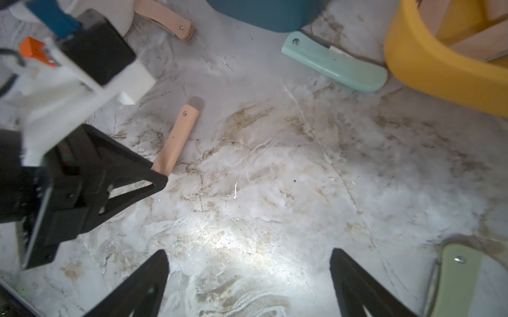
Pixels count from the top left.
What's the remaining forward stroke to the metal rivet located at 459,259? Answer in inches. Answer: Around 1.2 in to go.
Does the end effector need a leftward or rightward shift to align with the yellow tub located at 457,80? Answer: Right, I think.
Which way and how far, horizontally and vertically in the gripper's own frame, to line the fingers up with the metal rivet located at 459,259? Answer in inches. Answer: It's 6.4 in to the right and 1.6 in down in the gripper's frame.
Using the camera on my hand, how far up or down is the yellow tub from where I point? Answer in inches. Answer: The yellow tub is 3.1 in up.
